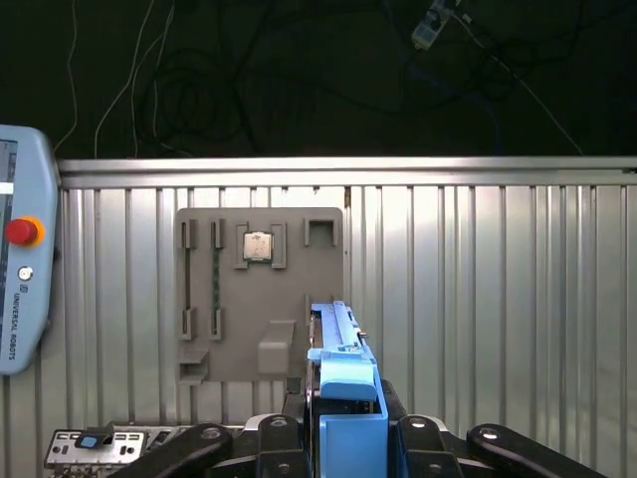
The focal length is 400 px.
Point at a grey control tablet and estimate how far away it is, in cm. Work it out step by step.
Position in the image: (20, 289)
Opposite edges: (29, 127), (29, 363)
Span in pixels = 363 - 127 = 236 px
Physical span ~ 28.3 cm
Depth = focal length * physical span / span in pixels = 400 * 28.3 / 236 = 48.0 cm
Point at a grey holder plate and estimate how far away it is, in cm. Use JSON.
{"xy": [261, 300], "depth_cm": 49.3}
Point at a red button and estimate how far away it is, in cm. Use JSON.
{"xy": [20, 232], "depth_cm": 44.2}
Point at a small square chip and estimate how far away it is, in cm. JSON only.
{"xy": [257, 246], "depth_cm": 48.1}
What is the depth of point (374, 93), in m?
1.343
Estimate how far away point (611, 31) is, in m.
1.349
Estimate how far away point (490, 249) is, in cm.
50.7
